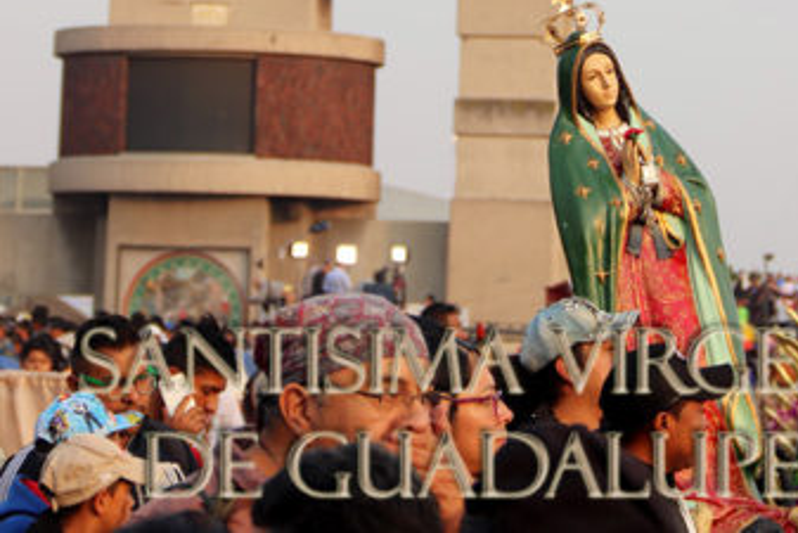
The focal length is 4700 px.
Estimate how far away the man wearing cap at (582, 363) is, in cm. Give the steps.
Edges: (588, 301), (557, 422)
Real size ≈ 29.7 cm
Size in the image = √((588 - 557)² + (422 - 301)²) = 125 px
Depth = focal length × real size / size in the image = 4700 × 29.7 / 125 = 1116.7 cm
